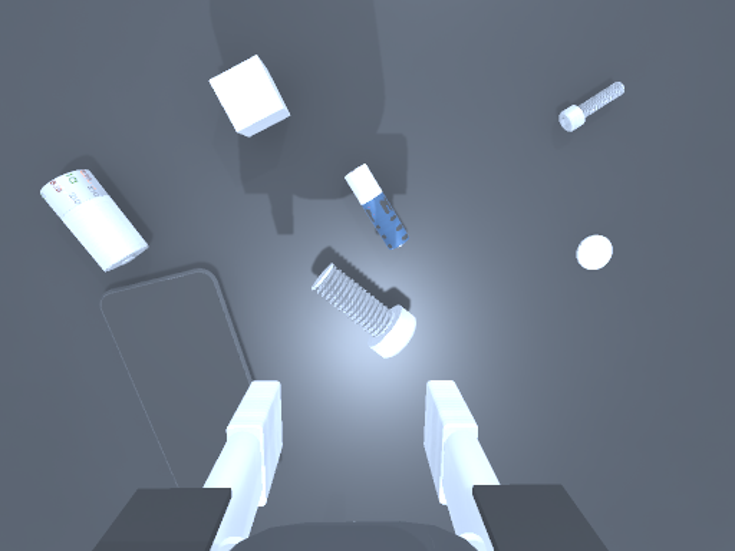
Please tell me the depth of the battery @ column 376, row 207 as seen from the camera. 0.223 m
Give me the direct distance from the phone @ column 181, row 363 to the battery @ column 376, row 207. 0.154 m
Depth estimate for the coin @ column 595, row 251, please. 0.248 m
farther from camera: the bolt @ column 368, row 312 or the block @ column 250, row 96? the bolt
